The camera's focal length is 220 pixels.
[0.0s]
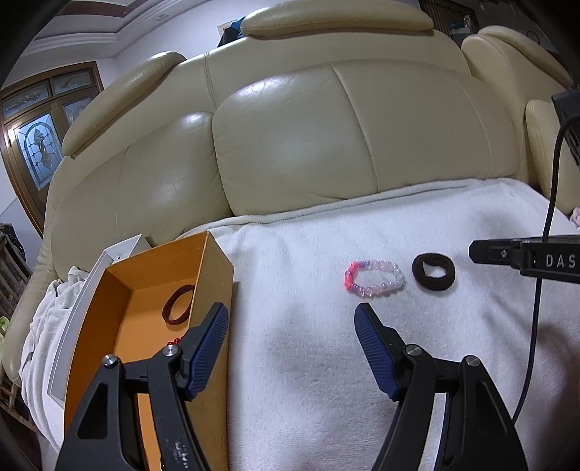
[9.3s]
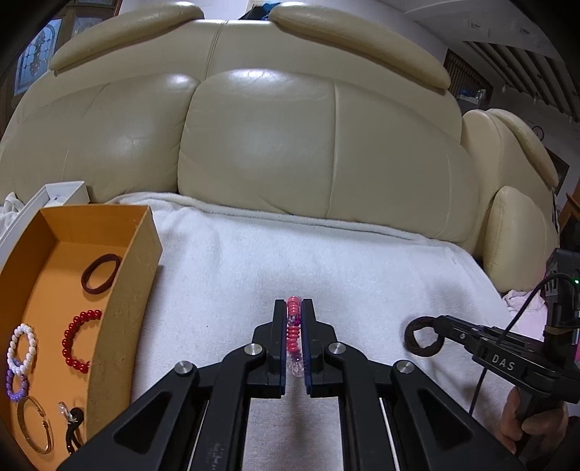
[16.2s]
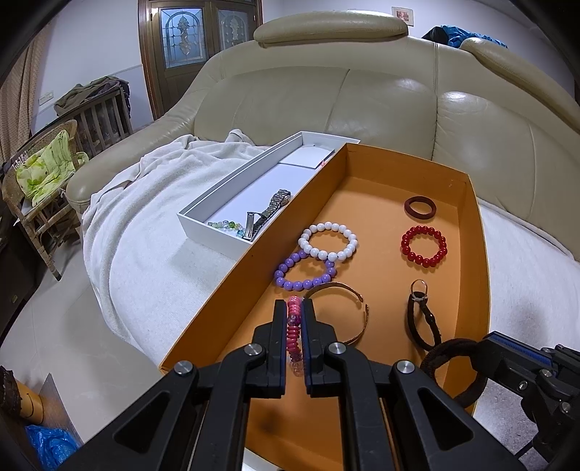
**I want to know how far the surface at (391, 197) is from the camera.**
About 11.7 inches.

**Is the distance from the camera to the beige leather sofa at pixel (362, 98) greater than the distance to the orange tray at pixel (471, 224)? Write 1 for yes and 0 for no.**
1

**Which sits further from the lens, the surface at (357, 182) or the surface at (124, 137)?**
The surface at (124, 137) lies farther out.

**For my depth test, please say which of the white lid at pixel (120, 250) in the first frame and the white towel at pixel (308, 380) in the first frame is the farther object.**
That would be the white lid.

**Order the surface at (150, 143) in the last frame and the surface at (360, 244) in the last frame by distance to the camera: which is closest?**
It looks like the surface at (360, 244) in the last frame is nearer.

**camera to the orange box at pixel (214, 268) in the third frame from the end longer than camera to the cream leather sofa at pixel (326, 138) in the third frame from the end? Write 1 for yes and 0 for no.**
0

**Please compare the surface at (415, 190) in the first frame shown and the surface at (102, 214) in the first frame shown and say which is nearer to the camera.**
It's the surface at (415, 190) in the first frame shown.

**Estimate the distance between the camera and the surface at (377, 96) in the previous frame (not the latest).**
13.2 inches or so.

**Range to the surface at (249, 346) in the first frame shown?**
I'd say 7.4 inches.

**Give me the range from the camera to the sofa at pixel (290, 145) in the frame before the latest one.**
Estimated at 11.8 inches.

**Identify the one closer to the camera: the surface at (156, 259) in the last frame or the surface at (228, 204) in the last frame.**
The surface at (156, 259) in the last frame is the nearer one.

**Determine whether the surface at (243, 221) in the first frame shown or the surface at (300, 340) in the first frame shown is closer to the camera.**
The surface at (300, 340) in the first frame shown.

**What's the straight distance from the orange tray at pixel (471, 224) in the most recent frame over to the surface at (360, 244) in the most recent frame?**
It comes to 5.7 inches.

